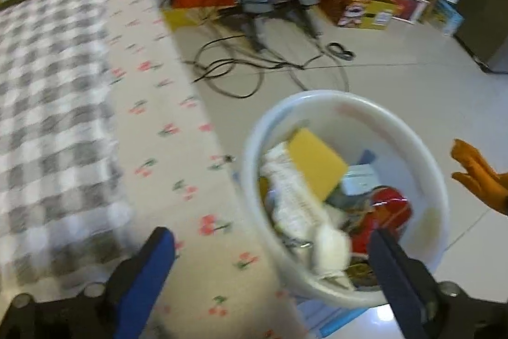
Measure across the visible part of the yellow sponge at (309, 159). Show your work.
Physical span: about 6.3 cm
Opposite edges: (288, 139), (337, 185)
Span in pixels = sqrt((337 - 288)^2 + (185 - 139)^2) = 67 px
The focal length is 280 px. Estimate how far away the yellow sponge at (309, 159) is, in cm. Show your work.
Distance from the camera = focal length * physical span / span in pixels = 280 * 6.3 / 67 = 26.3 cm
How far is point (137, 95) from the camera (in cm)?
20.0
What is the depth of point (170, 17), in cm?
73.1
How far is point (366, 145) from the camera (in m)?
0.292
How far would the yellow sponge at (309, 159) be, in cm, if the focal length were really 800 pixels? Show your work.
Distance from the camera = focal length * physical span / span in pixels = 800 * 6.3 / 67 = 75.2 cm
